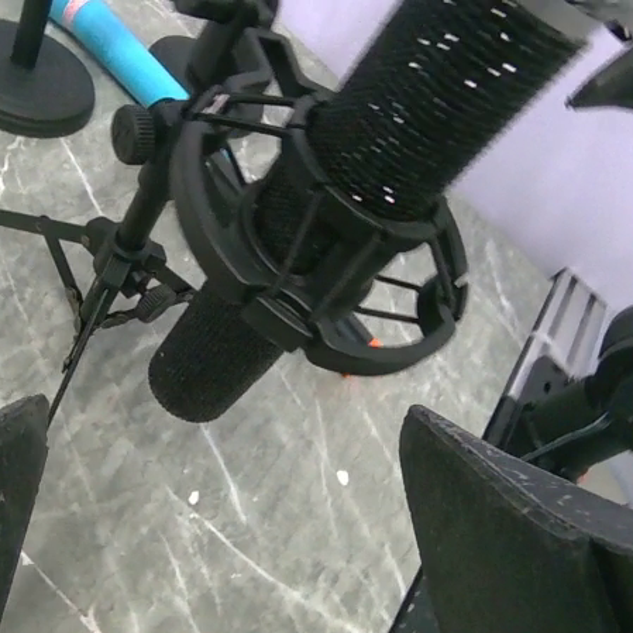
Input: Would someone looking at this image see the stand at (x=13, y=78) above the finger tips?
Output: yes
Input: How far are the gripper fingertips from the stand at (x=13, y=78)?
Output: roughly 0.371 meters
